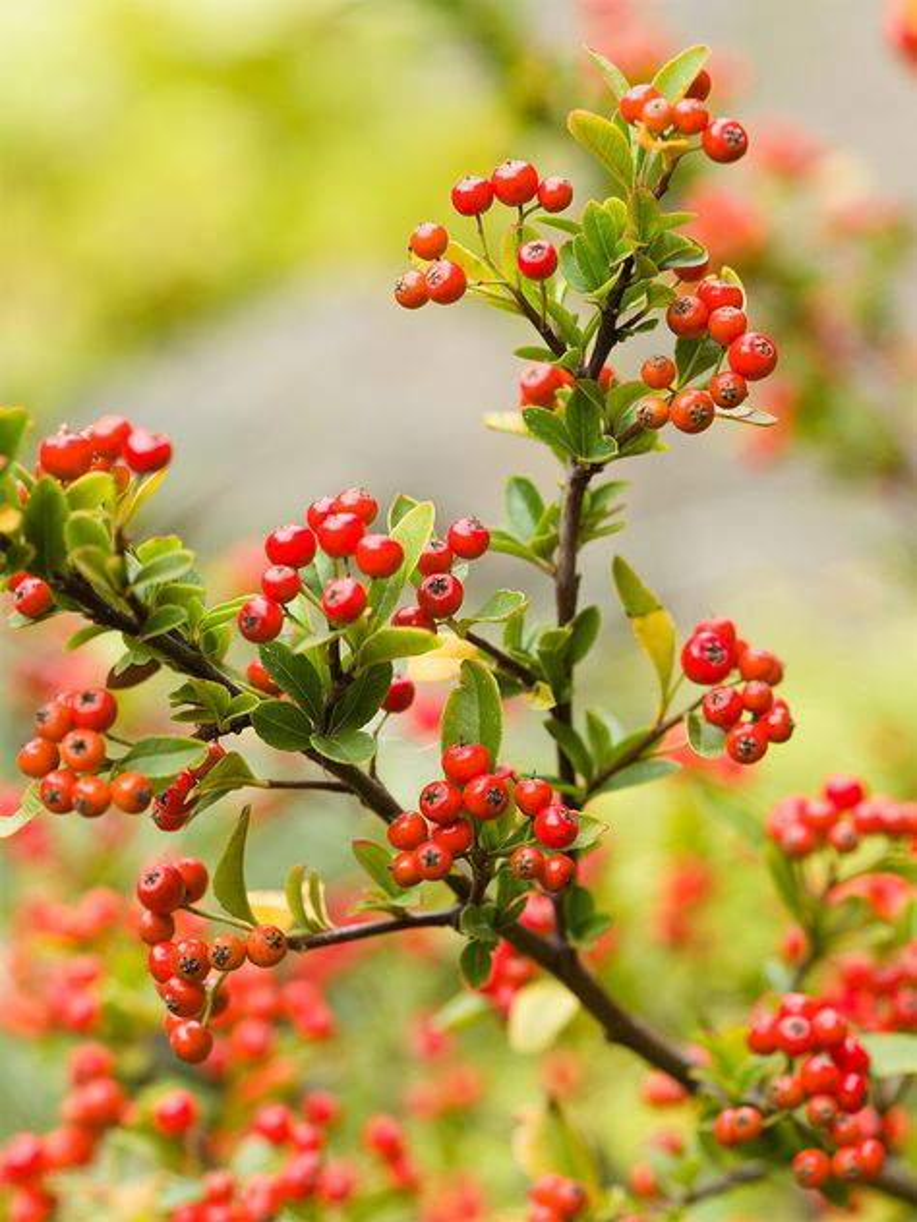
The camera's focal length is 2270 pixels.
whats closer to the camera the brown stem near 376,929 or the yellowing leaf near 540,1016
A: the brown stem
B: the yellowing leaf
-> A
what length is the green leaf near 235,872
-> 1.6 centimetres.
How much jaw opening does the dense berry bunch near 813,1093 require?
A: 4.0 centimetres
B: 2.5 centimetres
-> B
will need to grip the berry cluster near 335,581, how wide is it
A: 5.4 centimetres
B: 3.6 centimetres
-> B
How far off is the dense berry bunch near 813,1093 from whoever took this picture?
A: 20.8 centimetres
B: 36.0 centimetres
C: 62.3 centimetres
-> B
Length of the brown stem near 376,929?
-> 2.6 centimetres.
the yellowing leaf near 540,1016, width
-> 1.0 centimetres.
